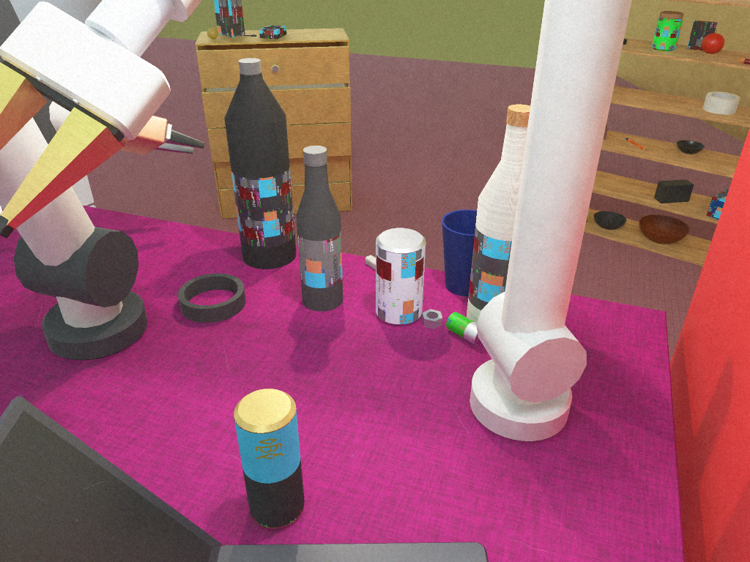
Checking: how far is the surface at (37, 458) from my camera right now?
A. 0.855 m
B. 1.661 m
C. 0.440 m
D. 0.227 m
C
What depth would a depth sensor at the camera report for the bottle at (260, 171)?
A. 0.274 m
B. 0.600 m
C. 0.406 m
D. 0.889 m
D
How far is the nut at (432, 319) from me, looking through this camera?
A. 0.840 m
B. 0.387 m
A
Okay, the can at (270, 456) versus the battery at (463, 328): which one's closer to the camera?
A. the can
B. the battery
A
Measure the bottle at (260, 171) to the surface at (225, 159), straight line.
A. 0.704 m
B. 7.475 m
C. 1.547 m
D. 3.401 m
C
